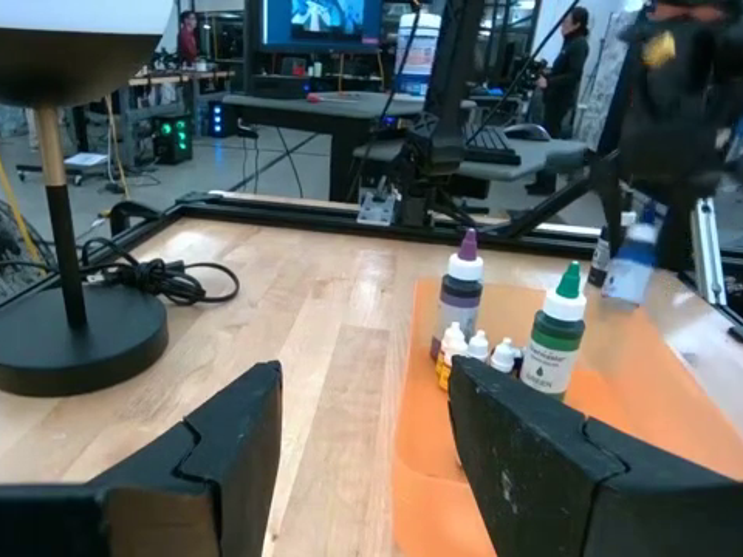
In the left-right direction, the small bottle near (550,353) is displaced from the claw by 0.157 meters right.
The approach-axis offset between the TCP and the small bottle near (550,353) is 0.222 meters.
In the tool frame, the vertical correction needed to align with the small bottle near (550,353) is 0.113 meters down.
